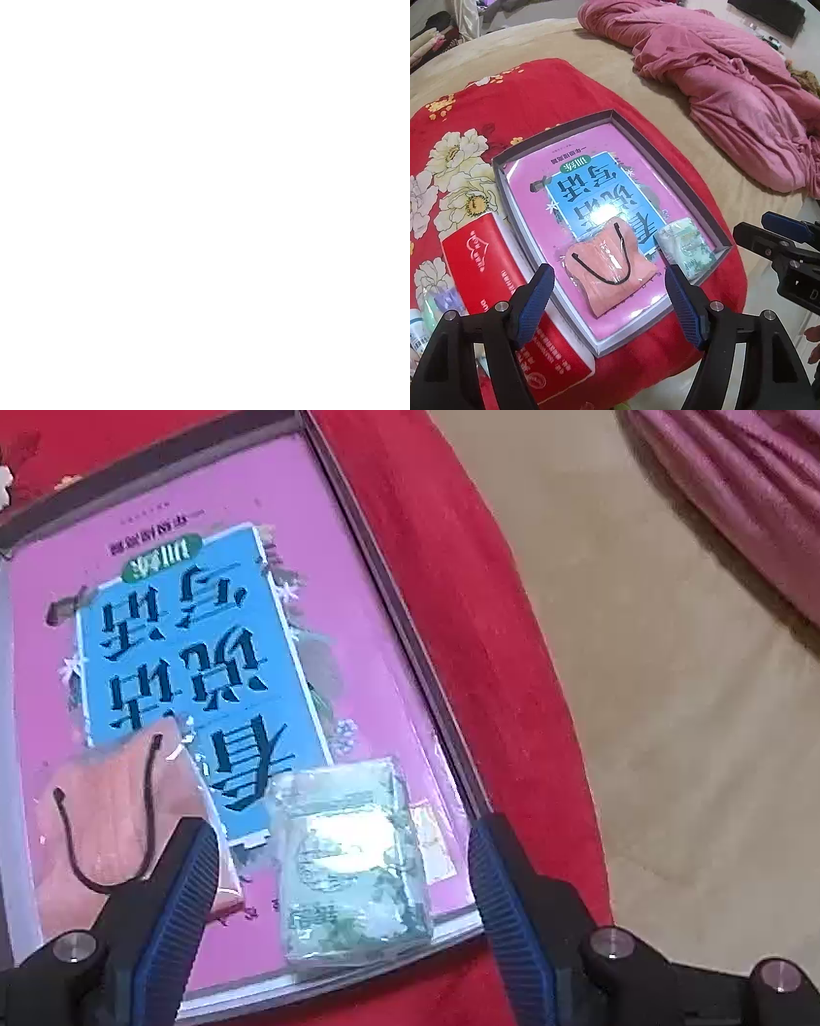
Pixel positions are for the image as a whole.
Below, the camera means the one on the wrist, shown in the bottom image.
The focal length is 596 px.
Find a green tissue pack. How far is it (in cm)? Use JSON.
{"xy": [354, 852], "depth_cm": 20.9}
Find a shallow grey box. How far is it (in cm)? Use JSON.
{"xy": [403, 619], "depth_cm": 25.6}
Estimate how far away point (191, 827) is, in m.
0.11
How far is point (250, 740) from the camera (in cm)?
26.4
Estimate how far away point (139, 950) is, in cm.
8.0
